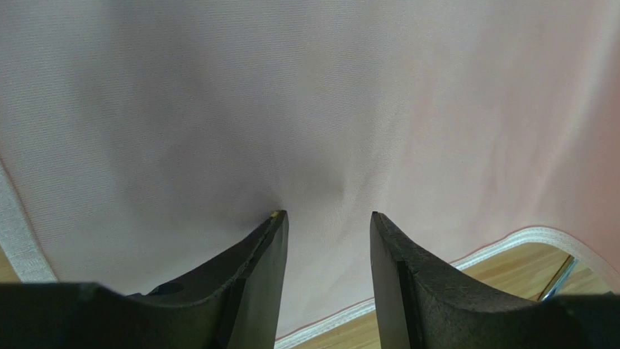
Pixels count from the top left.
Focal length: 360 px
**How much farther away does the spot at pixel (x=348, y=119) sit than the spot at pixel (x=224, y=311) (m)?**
0.08 m.

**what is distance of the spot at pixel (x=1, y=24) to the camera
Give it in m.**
0.09 m.

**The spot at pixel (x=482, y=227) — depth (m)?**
0.23 m.

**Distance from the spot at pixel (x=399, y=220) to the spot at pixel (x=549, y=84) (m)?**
0.11 m.

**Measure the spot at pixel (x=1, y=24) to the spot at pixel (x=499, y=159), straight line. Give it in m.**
0.22 m.

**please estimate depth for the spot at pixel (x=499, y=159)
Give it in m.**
0.20 m.

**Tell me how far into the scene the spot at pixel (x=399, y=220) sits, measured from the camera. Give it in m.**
0.19 m.

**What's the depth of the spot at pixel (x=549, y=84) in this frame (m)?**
0.19 m.

